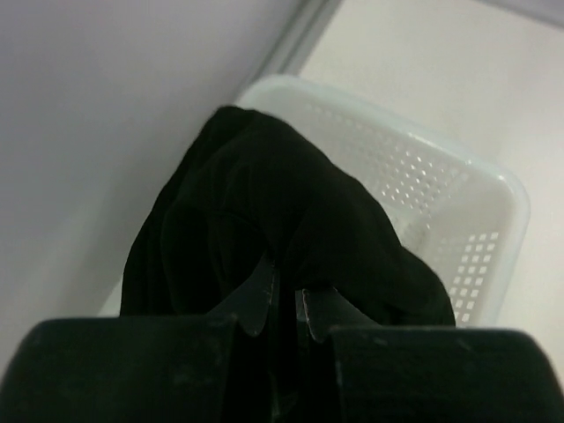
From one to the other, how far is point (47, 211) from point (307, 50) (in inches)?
14.17

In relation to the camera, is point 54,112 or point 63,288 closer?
point 54,112

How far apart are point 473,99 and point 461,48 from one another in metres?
0.075

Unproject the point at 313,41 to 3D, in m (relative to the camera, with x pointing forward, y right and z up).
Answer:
(0.463, 0.036, 0.230)

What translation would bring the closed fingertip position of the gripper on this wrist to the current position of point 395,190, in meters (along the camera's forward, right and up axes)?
(0.214, 0.114, 0.042)

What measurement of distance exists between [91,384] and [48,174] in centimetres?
29.8

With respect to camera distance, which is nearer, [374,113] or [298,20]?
[374,113]

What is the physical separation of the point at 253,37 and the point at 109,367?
1.617 ft

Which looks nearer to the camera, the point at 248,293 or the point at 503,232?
the point at 248,293

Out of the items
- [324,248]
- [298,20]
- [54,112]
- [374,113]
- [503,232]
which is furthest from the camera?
[298,20]

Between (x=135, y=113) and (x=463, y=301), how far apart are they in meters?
0.335

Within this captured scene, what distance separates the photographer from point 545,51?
1.419 feet

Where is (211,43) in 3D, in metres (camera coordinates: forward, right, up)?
(0.380, -0.084, 0.187)

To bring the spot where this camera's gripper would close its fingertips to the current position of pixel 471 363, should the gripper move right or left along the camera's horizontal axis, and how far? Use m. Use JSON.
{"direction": "right", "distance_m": 0.016}

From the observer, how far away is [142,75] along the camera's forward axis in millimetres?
311

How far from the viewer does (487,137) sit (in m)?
0.406

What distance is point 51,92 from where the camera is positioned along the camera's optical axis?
0.791 ft

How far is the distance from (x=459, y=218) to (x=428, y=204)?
0.111 feet

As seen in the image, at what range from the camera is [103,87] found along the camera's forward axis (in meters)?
0.279

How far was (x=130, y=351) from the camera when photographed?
0.032 meters

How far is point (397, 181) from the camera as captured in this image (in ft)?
1.154

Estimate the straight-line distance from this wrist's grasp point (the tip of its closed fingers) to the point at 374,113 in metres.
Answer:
0.206

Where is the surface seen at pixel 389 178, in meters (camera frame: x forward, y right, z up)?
(0.355, 0.106, 0.035)

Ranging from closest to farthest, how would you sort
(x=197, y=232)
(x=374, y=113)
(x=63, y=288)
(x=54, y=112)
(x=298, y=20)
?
(x=197, y=232) → (x=54, y=112) → (x=374, y=113) → (x=63, y=288) → (x=298, y=20)

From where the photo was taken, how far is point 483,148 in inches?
15.83

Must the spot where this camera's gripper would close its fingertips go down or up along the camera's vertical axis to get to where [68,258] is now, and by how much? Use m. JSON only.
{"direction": "down", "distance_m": 0.026}

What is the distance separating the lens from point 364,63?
1.453 ft
